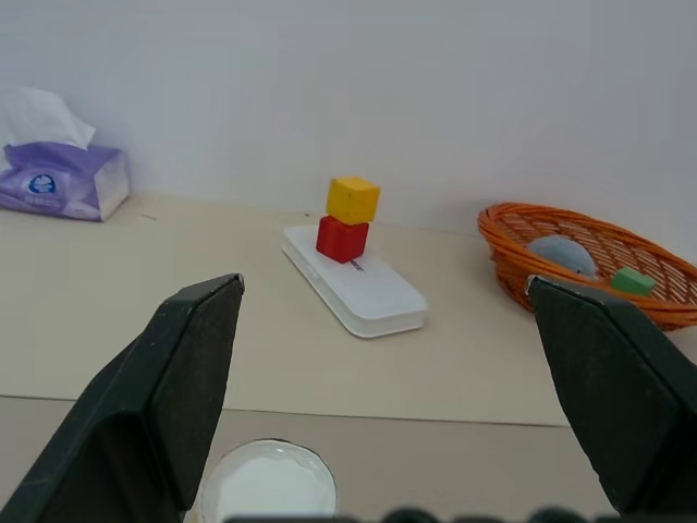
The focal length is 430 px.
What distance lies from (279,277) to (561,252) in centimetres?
35.0

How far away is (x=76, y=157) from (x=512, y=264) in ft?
1.835

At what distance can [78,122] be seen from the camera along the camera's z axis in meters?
0.574

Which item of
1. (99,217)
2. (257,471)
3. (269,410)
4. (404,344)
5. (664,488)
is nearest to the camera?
(664,488)

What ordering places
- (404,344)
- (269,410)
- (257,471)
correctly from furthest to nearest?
(404,344) > (269,410) > (257,471)

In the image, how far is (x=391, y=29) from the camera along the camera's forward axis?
0.599 m

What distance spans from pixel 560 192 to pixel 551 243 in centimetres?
20.9

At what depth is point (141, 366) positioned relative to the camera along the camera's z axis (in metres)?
0.064

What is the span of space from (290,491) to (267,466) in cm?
1.5

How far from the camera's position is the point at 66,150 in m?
0.552

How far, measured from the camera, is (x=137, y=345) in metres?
0.068

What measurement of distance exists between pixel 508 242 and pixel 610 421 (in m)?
0.464

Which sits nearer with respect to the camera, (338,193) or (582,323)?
(582,323)

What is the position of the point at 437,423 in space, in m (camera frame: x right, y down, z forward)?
(0.068, 0.128, 0.339)

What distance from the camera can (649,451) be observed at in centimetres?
6.5

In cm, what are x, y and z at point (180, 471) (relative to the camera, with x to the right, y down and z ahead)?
(-2.7, 3.3, 6.8)

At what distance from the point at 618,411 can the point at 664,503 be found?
14 mm

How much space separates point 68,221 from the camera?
543 millimetres

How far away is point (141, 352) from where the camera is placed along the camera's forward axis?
66 mm

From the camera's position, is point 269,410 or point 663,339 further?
point 269,410

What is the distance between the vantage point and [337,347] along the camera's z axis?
40.6 cm

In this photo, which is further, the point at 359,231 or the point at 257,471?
the point at 359,231

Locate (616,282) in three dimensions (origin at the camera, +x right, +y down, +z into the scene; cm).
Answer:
(34.0, 2.9, 54.9)
